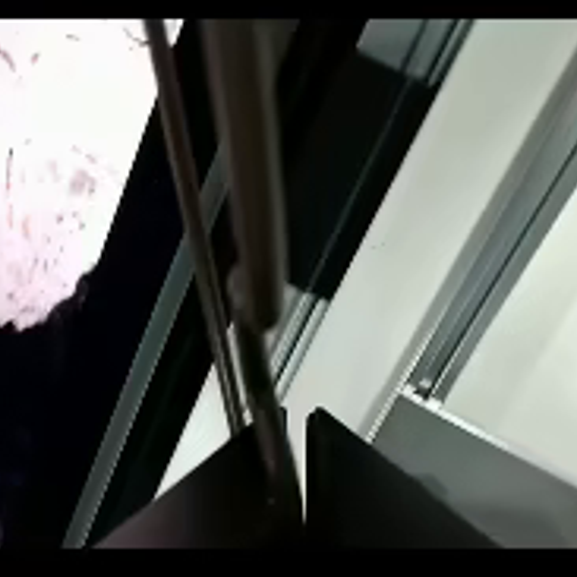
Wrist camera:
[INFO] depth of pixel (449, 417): 311 millimeters
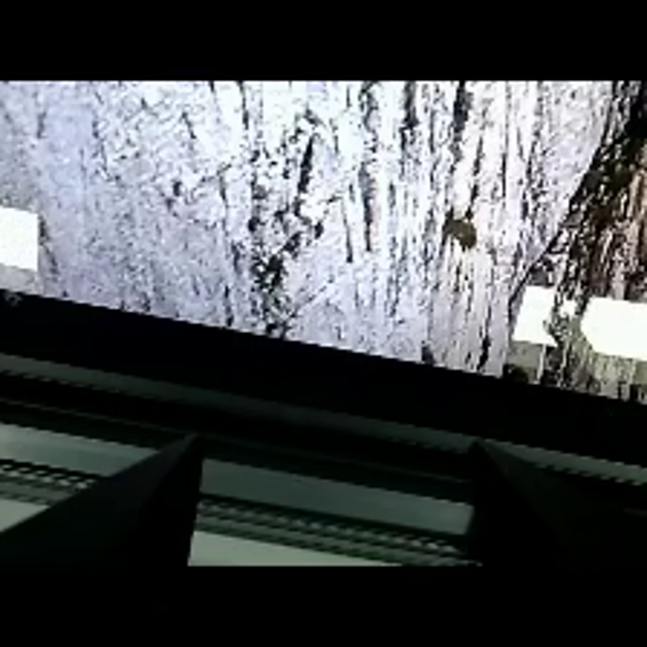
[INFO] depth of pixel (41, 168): 336 millimeters
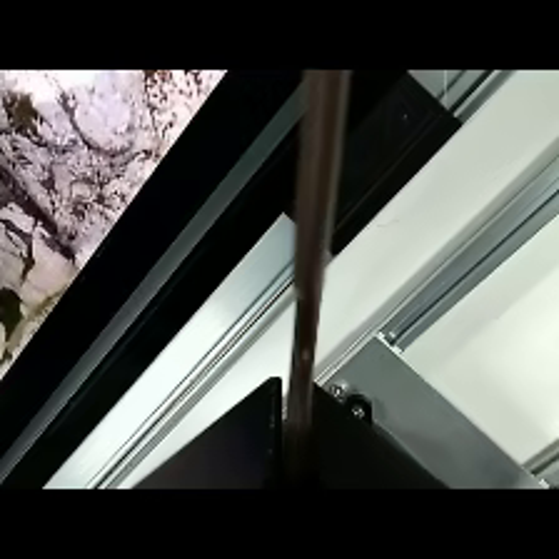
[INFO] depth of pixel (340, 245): 337 millimeters
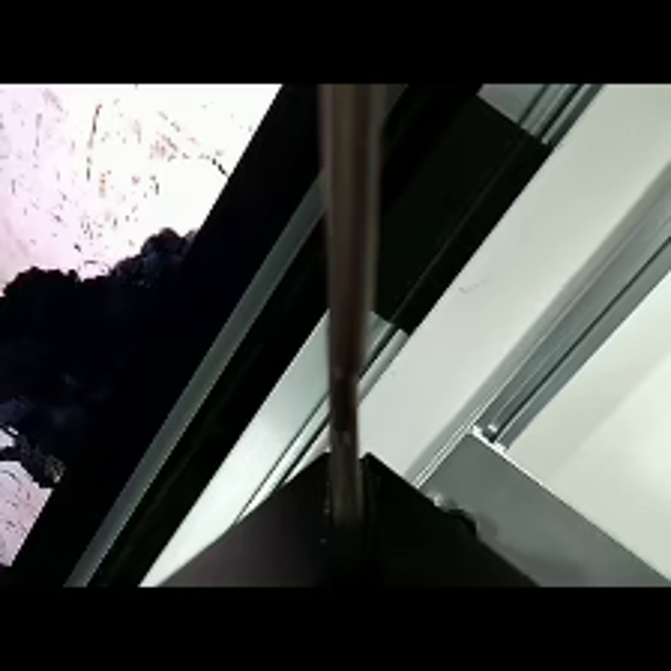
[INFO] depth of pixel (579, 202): 282 millimeters
